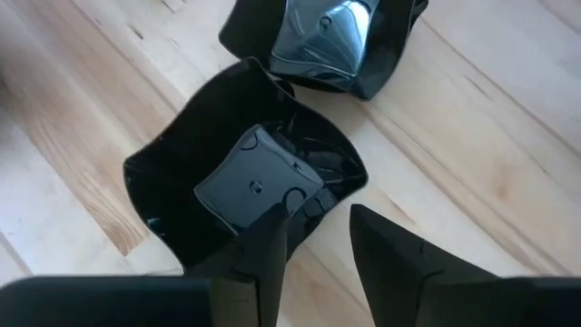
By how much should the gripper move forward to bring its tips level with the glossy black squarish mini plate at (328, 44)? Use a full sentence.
Along the gripper's pointing direction, the glossy black squarish mini plate at (328, 44) lies ahead of the fingertips by 76 millimetres.

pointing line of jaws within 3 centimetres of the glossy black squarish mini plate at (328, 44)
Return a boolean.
false

